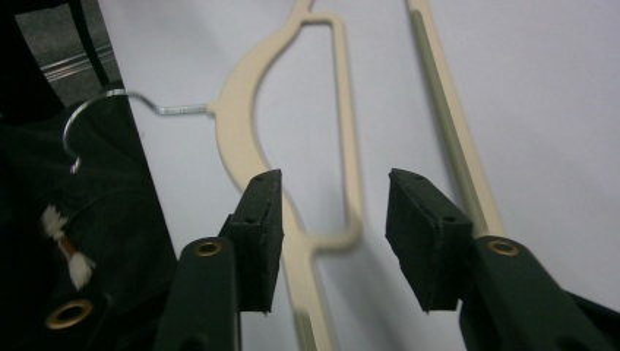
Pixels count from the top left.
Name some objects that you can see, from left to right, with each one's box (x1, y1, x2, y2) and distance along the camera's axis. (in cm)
black fabric: [0, 98, 175, 313]; 23.4 cm
beige clothes hanger: [208, 0, 363, 351]; 15.6 cm
beige clothes hanger: [408, 0, 506, 237]; 13.6 cm

